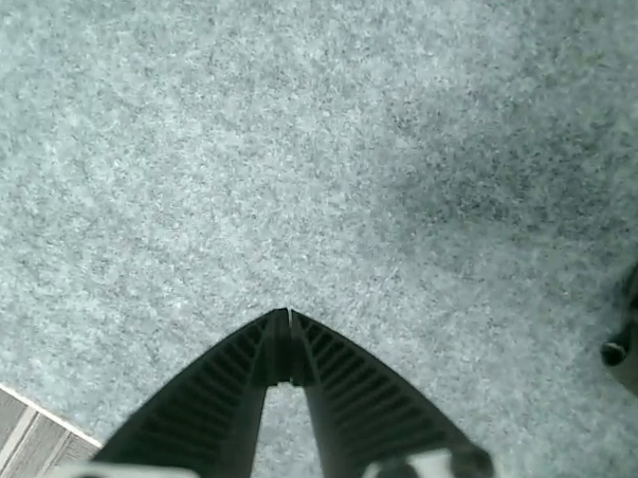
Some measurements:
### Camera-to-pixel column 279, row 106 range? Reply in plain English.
From the viewpoint of this photo, pixel column 279, row 106 is 18.1 cm away.

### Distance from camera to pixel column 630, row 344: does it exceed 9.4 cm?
Yes

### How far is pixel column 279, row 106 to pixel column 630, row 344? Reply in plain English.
The actual distance between pixel column 279, row 106 and pixel column 630, row 344 is close to 16.9 cm.

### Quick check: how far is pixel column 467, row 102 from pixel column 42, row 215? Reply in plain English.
A string stretched from pixel column 467, row 102 to pixel column 42, row 215 would measure 17.4 cm.

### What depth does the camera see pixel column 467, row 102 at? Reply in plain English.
The photo places pixel column 467, row 102 at a depth of 17.7 cm.

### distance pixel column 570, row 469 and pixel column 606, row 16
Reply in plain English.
A straight line from pixel column 570, row 469 to pixel column 606, row 16 would be 18.6 cm long.

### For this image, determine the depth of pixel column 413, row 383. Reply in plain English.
From where the picture was taken, pixel column 413, row 383 is about 20.8 cm away.

